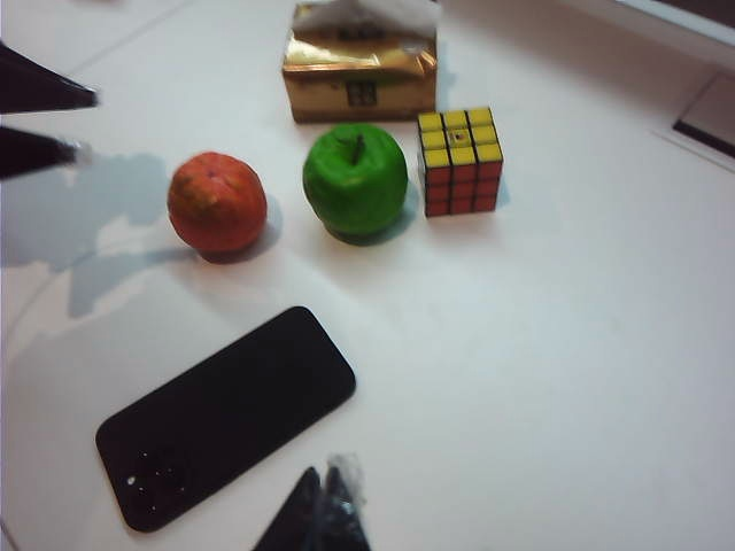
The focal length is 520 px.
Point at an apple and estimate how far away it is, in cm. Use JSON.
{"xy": [356, 175], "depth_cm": 36.8}
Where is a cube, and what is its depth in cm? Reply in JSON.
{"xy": [461, 157], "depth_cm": 38.2}
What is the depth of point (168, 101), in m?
0.528
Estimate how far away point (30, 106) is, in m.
0.359
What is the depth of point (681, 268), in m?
0.385
